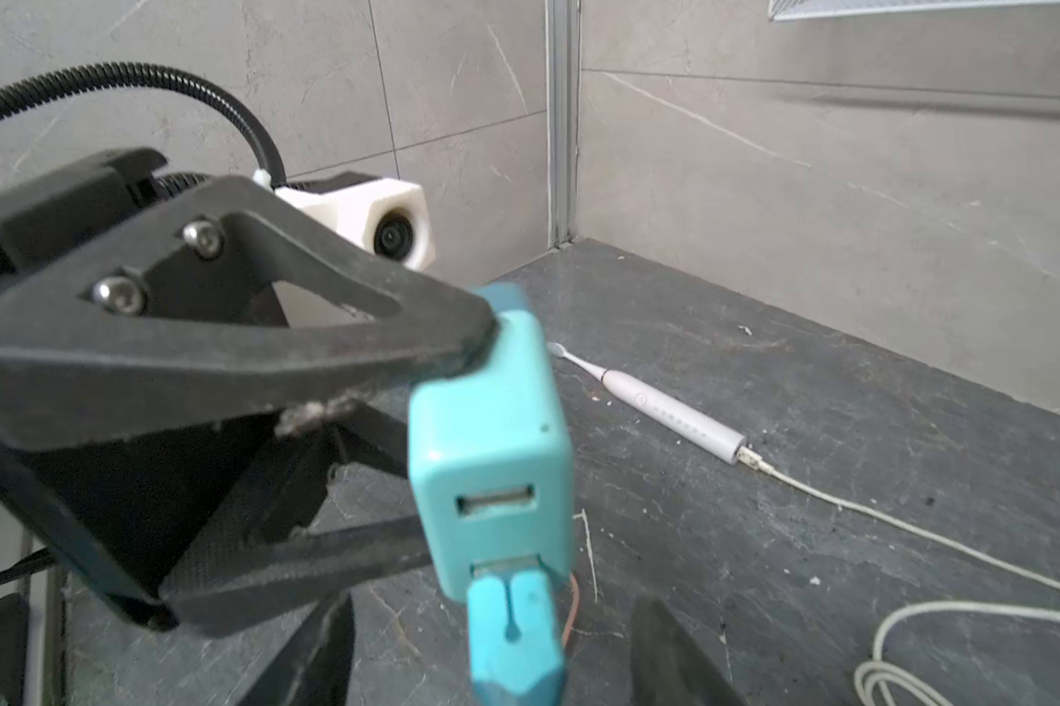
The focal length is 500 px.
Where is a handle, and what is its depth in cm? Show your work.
Location: (718, 438)
Edge pixels: (602, 378), (738, 449)
Size in pixels = √((738 - 602)² + (449 - 378)²) = 153 px
Real size ≈ 13.2 cm
Depth = focal length × real size / size in pixels = 500 × 13.2 / 153 = 43.1 cm
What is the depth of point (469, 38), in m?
0.64
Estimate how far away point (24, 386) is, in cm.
7.3
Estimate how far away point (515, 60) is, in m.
0.69
